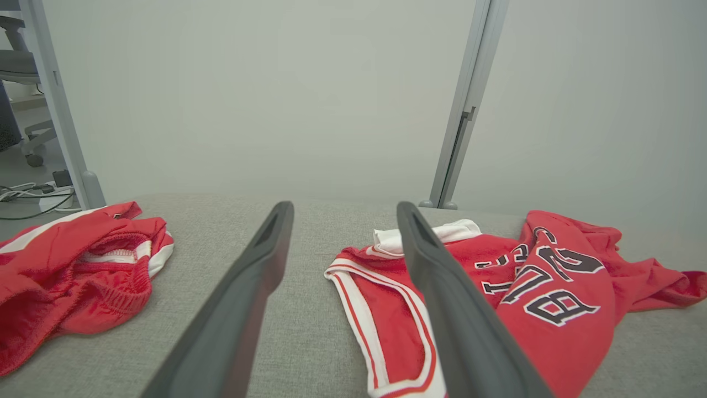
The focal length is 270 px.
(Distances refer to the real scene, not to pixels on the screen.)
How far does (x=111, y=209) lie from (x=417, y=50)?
0.625m

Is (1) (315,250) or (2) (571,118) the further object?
(2) (571,118)

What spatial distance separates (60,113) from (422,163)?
0.961 metres

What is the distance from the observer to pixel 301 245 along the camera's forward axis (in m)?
0.325

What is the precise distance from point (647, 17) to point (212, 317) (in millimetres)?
941

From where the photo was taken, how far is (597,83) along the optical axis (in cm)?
62.1

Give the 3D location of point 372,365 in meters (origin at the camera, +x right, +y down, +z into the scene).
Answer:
(0.013, 0.125, 0.195)

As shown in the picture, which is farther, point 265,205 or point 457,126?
point 457,126

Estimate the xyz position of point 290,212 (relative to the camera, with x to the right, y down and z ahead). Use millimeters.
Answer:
(-23, 7, 99)

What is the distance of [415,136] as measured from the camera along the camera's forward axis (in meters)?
0.683

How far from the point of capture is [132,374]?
18.2cm

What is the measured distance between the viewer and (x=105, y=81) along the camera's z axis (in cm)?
62.6

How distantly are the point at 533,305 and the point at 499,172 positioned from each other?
1.937ft

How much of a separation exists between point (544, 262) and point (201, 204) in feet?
1.475

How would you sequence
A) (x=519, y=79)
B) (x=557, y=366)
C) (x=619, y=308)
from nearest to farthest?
(x=557, y=366)
(x=619, y=308)
(x=519, y=79)

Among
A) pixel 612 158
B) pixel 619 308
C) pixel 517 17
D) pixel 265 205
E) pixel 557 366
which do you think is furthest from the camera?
pixel 612 158

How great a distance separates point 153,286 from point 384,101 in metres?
0.565

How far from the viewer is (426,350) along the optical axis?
0.660 feet

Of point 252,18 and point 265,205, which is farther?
point 252,18

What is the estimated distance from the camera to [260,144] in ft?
2.282

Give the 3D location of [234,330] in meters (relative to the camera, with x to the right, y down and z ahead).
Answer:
(-0.027, 0.031, 0.061)

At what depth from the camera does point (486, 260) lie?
29.4cm

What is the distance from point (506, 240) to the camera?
31.8cm
